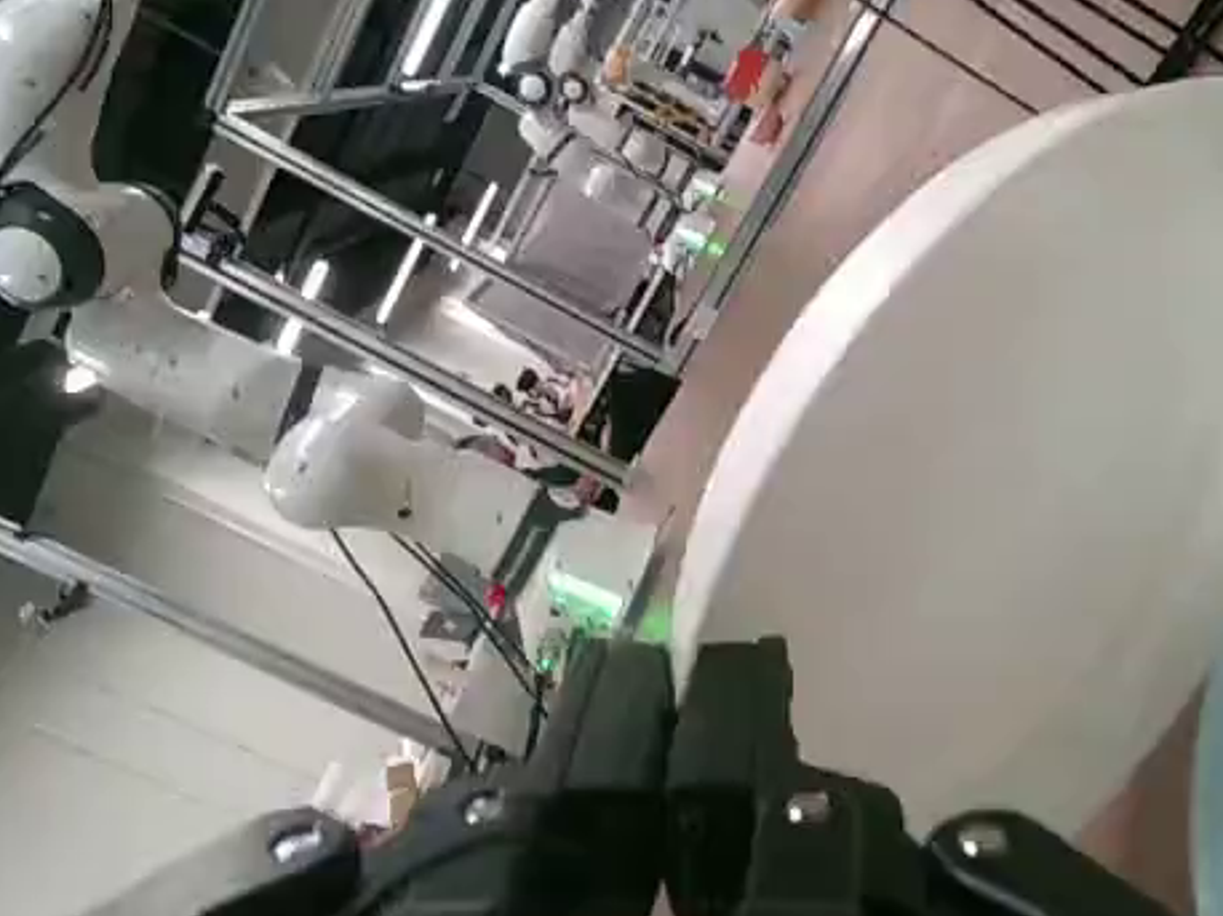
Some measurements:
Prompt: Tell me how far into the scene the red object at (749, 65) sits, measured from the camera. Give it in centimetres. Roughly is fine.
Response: 340 cm

